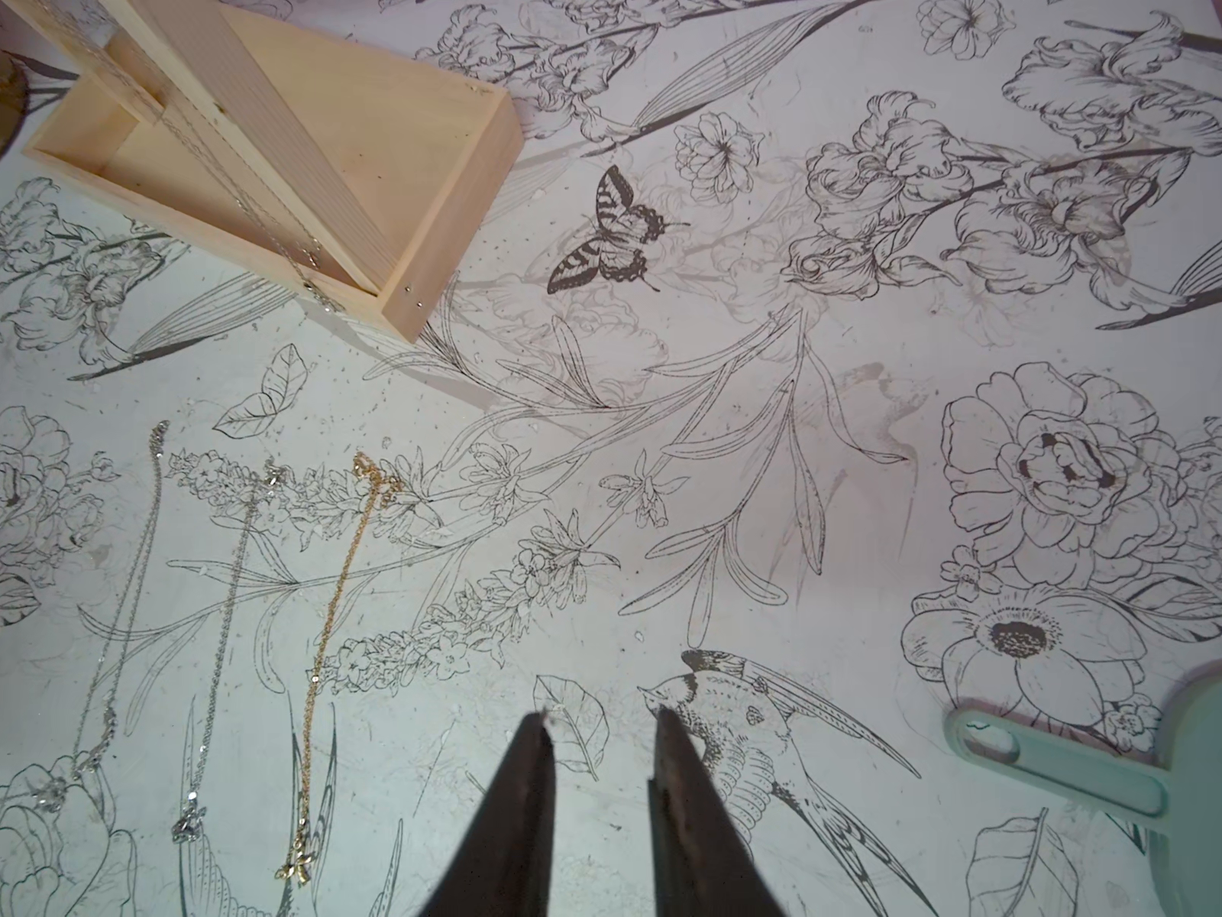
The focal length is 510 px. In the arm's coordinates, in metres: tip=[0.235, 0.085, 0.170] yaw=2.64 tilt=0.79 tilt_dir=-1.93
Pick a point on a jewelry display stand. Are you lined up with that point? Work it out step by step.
Jewelry display stand: pixel (311, 154)
Where the gripper would land if lowered vertically: (646, 673)
Error right in the picture ≈ -0.132 m
Error up in the picture ≈ 0.198 m
Picture right, in the arm's axes = (cos(yaw), sin(yaw)) = (cos(2.64), sin(2.64)) = (-0.877, 0.481)
Picture up, in the arm's axes = (-sin(yaw), cos(yaw)) = (-0.481, -0.877)
Move = error right × picture right + error up × picture up = -0.132 × (-0.877, 0.481) + 0.198 × (-0.481, -0.877) = (0.021, -0.237) m
Goal = tip + move = (0.235, 0.085) + (0.021, -0.237) = (0.256, -0.152) m
Length of the move = √(0.021² + (-0.237)²) = 0.238 m
Lined up (within 0.02 m)? 0.238 ≥ 0.02, so no
